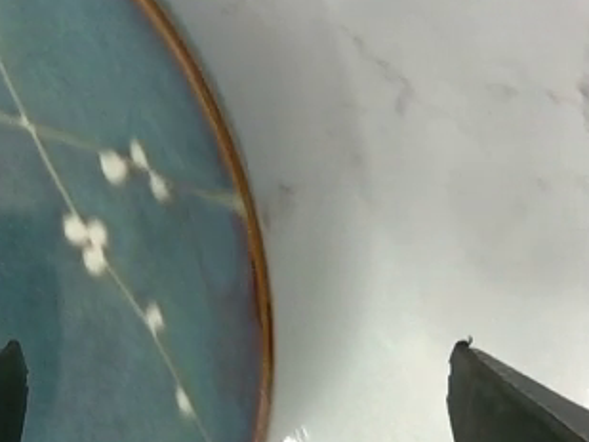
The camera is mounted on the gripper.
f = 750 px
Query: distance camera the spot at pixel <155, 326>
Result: 17.0 cm
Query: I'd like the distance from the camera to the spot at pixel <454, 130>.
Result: 16.8 cm
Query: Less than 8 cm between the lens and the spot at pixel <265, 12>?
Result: no
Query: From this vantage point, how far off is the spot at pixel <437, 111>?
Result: 16.9 cm
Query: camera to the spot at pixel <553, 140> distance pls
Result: 16.4 cm
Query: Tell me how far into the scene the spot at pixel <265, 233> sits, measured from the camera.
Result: 18.3 cm
